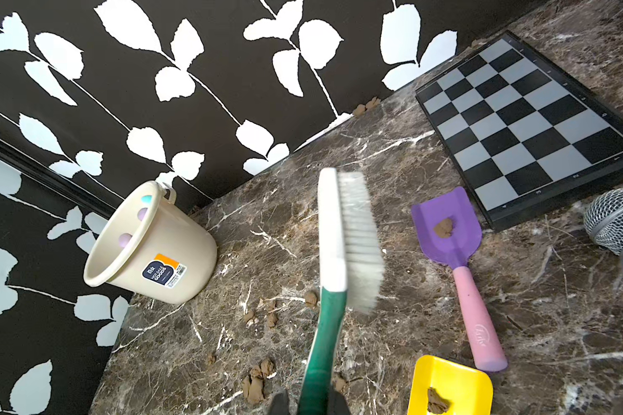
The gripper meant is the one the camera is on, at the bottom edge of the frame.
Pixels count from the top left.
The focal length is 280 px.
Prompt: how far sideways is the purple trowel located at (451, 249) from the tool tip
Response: 6.7 inches right or so.

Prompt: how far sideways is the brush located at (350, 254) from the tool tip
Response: 0.7 inches right or so.

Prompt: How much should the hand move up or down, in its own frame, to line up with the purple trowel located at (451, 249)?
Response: Move 2.7 inches down.

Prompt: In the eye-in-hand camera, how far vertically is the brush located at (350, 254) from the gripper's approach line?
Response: About 1.0 inches up.

